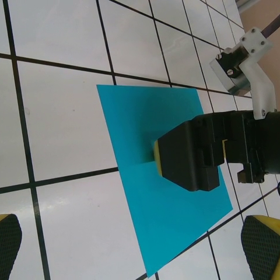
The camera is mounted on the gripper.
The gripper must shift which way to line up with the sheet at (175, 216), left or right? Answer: Right.
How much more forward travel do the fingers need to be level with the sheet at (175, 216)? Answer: 12.4 centimeters.
